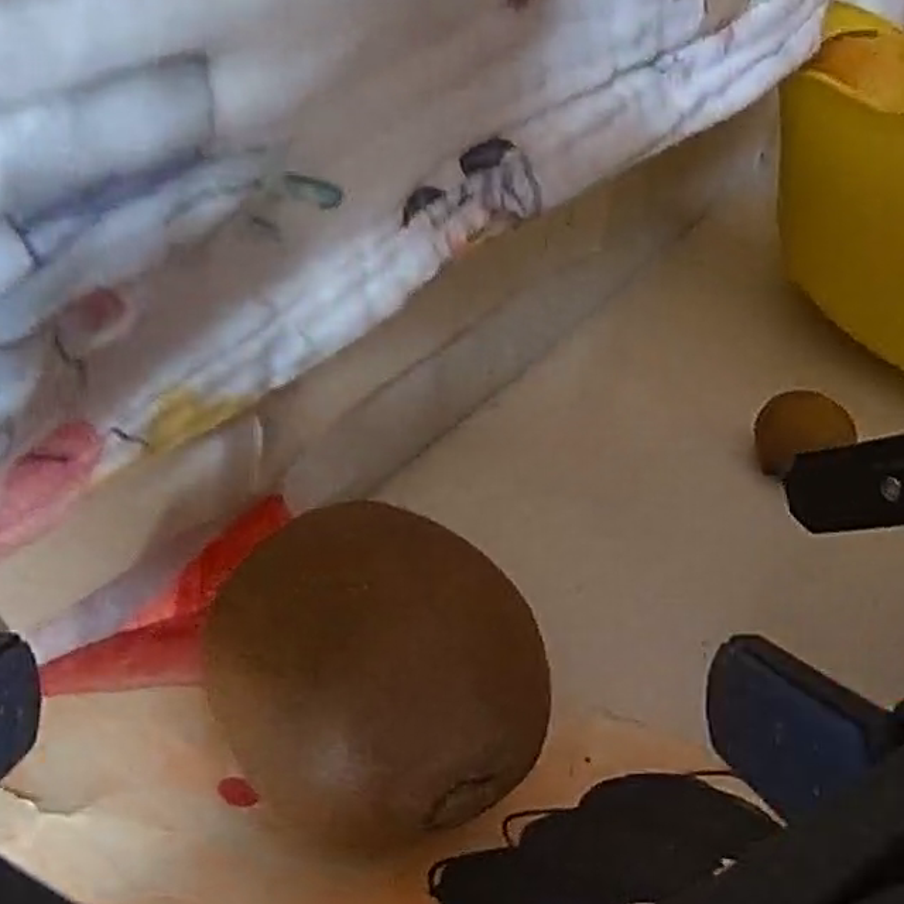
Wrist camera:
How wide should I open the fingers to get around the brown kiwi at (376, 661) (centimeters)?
The real-world width of the brown kiwi at (376, 661) is close to 5.4 cm.
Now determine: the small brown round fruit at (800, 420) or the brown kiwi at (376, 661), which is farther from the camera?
Out of the small brown round fruit at (800, 420) and the brown kiwi at (376, 661), the one further from the camera is the small brown round fruit.
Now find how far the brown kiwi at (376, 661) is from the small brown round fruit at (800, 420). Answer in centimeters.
The segment joining the small brown round fruit at (800, 420) and the brown kiwi at (376, 661) has a length of 16.8 cm.
